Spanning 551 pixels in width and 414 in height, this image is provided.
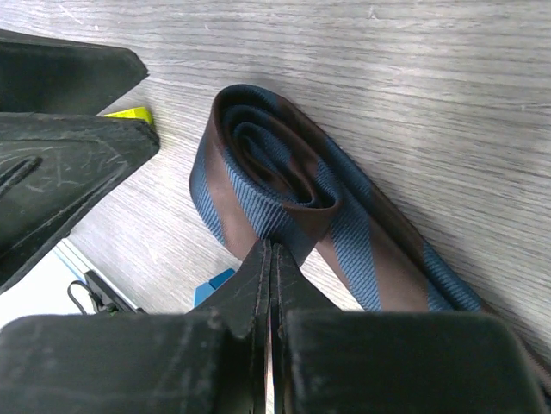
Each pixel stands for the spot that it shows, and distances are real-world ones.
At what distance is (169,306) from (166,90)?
21.2 cm

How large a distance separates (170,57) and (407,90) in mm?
149

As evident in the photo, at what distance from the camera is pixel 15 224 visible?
12.6cm

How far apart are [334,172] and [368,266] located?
42mm

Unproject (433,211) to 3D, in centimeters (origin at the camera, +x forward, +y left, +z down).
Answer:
(14.0, -6.0, 0.2)

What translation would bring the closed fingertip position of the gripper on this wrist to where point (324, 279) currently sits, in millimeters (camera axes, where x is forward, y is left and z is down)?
(46, -27, 21)

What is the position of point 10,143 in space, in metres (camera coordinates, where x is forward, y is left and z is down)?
(0.108, 0.077, -0.018)

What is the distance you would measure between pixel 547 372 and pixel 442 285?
4.4cm

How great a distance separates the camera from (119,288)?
1.494 ft

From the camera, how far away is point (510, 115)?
0.11 meters

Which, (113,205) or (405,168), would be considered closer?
(405,168)

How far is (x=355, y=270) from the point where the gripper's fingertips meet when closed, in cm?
3.7

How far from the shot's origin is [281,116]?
163mm

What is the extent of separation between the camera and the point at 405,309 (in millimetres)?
144

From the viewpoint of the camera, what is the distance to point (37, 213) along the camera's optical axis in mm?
126

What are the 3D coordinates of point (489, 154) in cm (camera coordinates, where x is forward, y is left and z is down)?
(12.0, -7.0, -1.7)

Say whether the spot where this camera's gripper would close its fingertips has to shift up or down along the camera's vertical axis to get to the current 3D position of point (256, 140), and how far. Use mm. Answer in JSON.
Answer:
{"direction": "up", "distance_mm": 46}

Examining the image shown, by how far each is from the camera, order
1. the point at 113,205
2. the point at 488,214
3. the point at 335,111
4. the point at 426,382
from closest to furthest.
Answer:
the point at 426,382 < the point at 488,214 < the point at 335,111 < the point at 113,205

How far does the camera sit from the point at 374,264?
148 mm

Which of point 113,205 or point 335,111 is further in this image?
point 113,205

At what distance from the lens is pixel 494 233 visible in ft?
0.42

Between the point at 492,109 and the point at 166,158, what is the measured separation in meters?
0.21

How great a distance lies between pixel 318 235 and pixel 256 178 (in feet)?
0.11

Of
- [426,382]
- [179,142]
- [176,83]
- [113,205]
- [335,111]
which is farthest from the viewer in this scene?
[113,205]

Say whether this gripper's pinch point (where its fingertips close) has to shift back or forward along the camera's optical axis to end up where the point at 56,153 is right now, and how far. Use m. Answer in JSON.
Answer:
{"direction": "back", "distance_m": 0.034}

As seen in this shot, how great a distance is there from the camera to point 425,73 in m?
0.12
